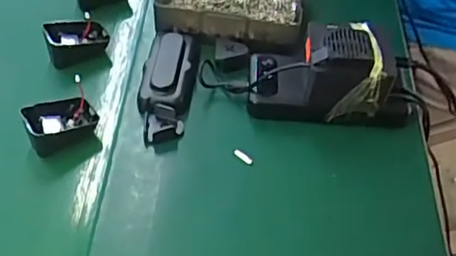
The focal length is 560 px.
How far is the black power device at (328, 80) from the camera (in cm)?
54.1
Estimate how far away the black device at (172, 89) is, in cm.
57.5
